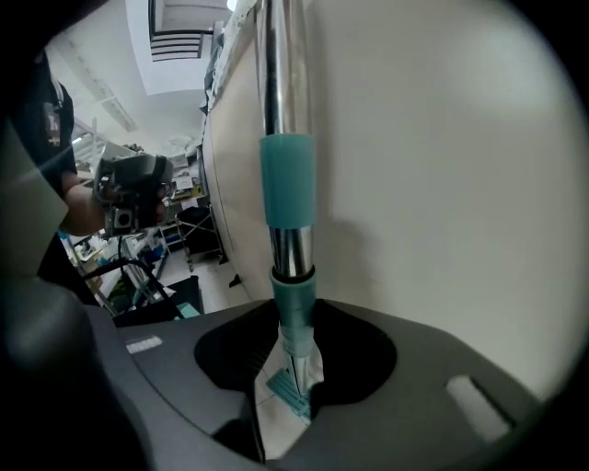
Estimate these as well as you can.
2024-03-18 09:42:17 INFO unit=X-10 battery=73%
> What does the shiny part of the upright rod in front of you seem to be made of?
Polished metal
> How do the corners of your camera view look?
The corners are dark, as though seen through a round lens.
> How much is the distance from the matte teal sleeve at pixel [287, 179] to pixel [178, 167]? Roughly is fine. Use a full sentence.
As the crow flies, the matte teal sleeve at pixel [287, 179] to pixel [178, 167] is 3.2 m.
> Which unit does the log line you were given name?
X-10
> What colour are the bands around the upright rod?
Teal
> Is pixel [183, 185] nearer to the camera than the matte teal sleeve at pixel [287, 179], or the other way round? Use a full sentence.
The nearer to the camera, of the matte teal sleeve at pixel [287, 179] and pixel [183, 185], is the matte teal sleeve at pixel [287, 179].
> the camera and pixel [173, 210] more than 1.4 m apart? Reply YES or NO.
YES.
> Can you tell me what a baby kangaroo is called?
A baby kangaroo is called a joey.
